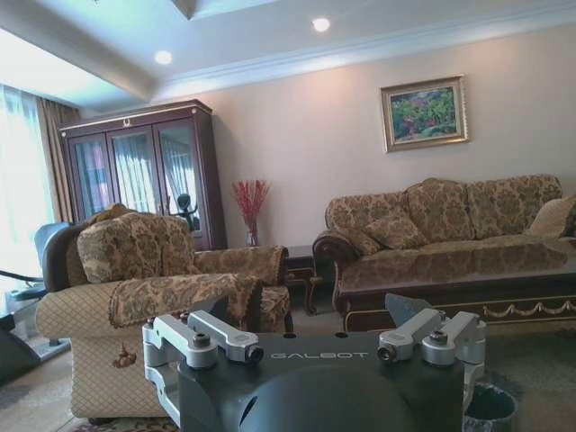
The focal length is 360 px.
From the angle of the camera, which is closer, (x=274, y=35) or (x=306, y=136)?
(x=274, y=35)

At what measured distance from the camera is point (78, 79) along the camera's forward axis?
129.24 inches

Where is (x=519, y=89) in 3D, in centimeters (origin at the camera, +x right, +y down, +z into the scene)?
(223.1, -127.9, 341.3)

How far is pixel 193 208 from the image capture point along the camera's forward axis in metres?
3.652

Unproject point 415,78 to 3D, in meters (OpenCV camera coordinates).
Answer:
(1.268, -1.437, 3.561)

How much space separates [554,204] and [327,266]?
1.936 metres

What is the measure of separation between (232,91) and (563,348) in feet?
11.705

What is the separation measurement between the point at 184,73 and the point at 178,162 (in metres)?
1.085

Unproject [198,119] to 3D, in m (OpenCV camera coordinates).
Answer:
(-0.908, -1.021, 3.546)

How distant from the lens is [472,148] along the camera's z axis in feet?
11.555

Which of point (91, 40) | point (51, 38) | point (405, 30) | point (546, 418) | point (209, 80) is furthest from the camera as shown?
point (209, 80)

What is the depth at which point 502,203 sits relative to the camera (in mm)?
3182

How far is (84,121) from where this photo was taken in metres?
3.675

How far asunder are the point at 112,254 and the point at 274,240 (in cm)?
233.8

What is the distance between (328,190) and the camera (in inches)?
148.75

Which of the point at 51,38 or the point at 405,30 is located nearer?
the point at 51,38

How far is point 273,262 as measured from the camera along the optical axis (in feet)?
7.686

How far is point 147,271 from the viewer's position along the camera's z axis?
1856 millimetres

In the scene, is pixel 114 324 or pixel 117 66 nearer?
pixel 114 324

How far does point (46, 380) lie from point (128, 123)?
2413 millimetres

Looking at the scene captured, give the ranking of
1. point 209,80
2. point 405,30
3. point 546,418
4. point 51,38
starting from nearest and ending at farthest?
point 546,418 < point 51,38 < point 405,30 < point 209,80

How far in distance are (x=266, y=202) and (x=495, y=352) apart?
254.9cm

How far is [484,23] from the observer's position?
11.232ft
